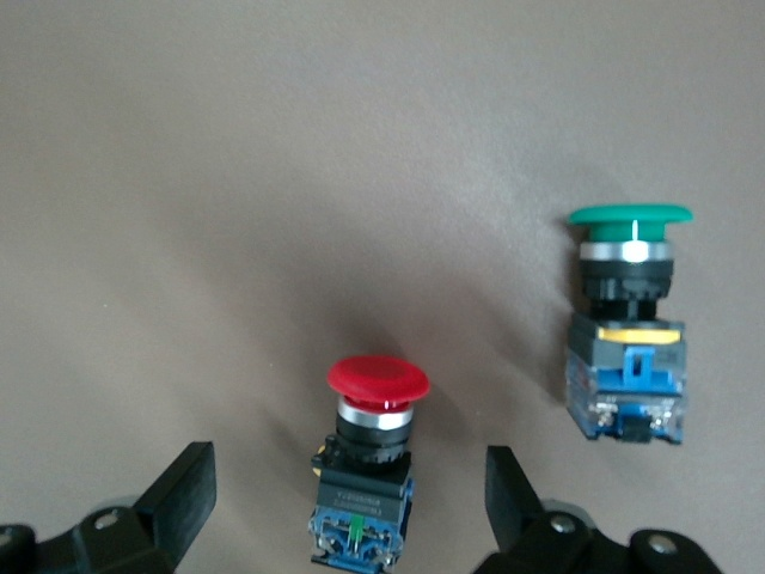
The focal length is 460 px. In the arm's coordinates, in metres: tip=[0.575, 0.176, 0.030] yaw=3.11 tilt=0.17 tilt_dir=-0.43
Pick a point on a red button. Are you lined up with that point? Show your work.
Red button: pixel (378, 382)
Where the gripper would land: (358, 449)
Error right in the picture ≈ 0.007 m
Error up in the picture ≈ 0.026 m
Picture right, in the arm's axes = (cos(yaw), sin(yaw)) = (cos(3.11), sin(3.11)) = (-1.000, 0.032)
Picture up, in the arm's axes = (-sin(yaw), cos(yaw)) = (-0.032, -1.000)
Move = error right · picture right + error up · picture up = 0.007 · (-1.000, 0.032) + 0.026 · (-0.032, -1.000) = (-0.008, -0.026) m
Target = tip + move = (0.575, 0.176) + (-0.008, -0.026) = (0.567, 0.150) m
Length of the move = √((-0.008)² + (-0.026)²) = 0.027 m
Lined up (within 0.02 m)? 0.027 ≥ 0.02, so no
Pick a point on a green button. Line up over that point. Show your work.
Green button: pixel (625, 221)
Where the gripper would land: (358, 449)
Error right in the picture ≈ 0.089 m
Error up in the picture ≈ 0.081 m
Picture right, in the arm's axes = (cos(yaw), sin(yaw)) = (cos(3.11), sin(3.11)) = (-1.000, 0.032)
Picture up, in the arm's axes = (-sin(yaw), cos(yaw)) = (-0.032, -1.000)
Move = error right · picture right + error up · picture up = 0.089 · (-1.000, 0.032) + 0.081 · (-0.032, -1.000) = (-0.092, -0.078) m
Target = tip + move = (0.575, 0.176) + (-0.092, -0.078) = (0.483, 0.098) m
Length of the move = √((-0.092)² + (-0.078)²) = 0.121 m
Lined up already (within 0.02 m)? 0.121 ≥ 0.02, so no
